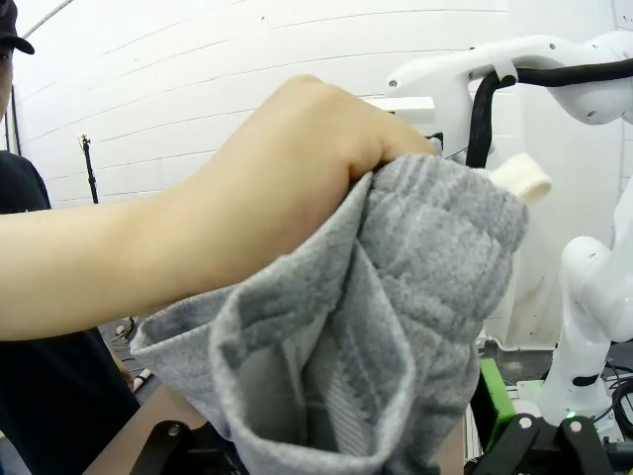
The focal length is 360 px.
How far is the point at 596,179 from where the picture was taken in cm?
131.2

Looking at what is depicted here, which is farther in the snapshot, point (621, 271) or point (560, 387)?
point (560, 387)

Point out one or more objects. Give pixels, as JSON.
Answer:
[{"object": "waistband", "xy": [445, 200]}]

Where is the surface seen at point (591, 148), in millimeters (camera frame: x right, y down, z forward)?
(1289, -436, 1274)

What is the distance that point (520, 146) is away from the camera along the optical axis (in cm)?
139.9

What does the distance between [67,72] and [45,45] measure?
17.70 inches

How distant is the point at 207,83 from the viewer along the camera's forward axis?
67.49 inches

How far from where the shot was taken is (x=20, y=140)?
2250 millimetres

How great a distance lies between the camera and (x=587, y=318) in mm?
480

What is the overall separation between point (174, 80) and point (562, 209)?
6.965 ft

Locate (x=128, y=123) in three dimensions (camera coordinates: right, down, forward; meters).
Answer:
(-1.145, -0.728, 1.900)

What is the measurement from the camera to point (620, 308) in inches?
15.48

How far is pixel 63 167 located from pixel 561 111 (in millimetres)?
3122

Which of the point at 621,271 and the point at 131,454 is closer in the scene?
the point at 621,271

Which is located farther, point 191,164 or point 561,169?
point 191,164

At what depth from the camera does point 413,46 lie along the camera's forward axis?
55.77 inches

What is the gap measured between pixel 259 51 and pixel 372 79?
58.2 cm

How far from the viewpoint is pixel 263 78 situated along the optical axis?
5.379 feet
